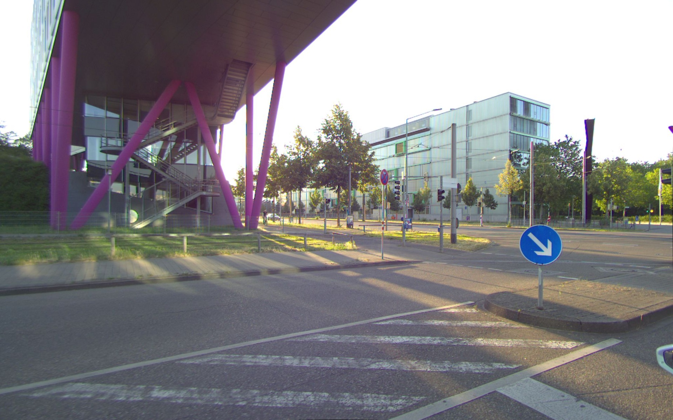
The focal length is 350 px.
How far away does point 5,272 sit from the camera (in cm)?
822

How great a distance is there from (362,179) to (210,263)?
103 ft

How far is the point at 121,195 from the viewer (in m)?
32.1

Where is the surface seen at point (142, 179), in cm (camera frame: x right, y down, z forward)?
(-1872, -301, 3281)

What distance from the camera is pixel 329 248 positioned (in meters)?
14.6

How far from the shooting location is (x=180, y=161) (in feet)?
111

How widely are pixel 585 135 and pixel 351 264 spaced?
6814cm

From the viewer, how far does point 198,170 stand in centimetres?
3130

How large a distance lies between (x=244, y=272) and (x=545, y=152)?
237 feet

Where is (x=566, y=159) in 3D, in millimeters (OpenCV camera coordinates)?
(43189, -9733, 65591)

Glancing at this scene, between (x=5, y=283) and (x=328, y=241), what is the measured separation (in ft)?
41.7

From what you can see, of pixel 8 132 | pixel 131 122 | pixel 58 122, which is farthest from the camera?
pixel 8 132

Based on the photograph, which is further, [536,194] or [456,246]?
[536,194]

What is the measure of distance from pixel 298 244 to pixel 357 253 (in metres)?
4.16

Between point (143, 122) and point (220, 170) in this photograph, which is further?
point (220, 170)

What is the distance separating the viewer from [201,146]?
3443 centimetres

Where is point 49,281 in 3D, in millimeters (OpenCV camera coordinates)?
(-6137, 1417, 7309)

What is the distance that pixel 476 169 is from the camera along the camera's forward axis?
257ft

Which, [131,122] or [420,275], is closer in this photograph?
[420,275]

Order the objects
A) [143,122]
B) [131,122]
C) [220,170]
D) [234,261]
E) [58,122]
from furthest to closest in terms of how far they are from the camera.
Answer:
[131,122] > [220,170] > [143,122] > [58,122] > [234,261]

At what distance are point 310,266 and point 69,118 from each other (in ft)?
66.2

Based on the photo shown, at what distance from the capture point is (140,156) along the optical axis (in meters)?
29.2

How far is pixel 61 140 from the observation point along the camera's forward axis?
21243 millimetres
